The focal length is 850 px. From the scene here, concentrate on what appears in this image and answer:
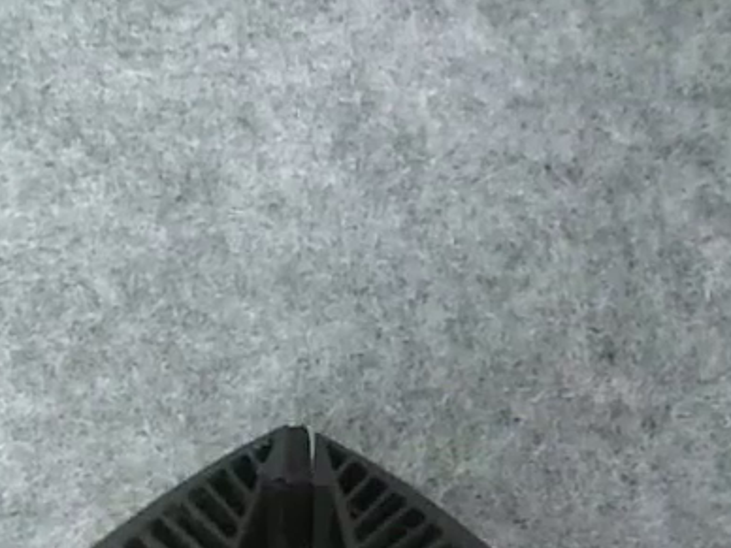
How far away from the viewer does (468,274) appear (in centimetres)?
14.3

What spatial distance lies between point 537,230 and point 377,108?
35 millimetres

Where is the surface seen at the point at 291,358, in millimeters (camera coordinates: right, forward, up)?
(-12, 140, -14)

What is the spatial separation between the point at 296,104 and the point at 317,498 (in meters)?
0.070

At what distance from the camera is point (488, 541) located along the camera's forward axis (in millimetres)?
135

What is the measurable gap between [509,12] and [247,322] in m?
0.071

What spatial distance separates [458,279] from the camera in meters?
0.143

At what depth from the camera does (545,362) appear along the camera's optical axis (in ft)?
0.460

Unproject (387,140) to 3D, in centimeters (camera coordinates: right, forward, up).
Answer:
(0.4, 14.7, 2.3)

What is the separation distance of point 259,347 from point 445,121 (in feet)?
0.165

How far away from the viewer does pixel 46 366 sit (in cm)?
14.1

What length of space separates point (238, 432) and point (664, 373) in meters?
0.071

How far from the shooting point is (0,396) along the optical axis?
0.140m

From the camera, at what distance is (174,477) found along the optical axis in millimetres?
137

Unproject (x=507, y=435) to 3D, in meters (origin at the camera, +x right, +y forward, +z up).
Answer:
(0.023, 0.138, -0.027)

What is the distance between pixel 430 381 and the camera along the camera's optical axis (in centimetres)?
14.0

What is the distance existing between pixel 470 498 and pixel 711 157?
0.071 m

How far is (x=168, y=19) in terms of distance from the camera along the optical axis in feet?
0.494
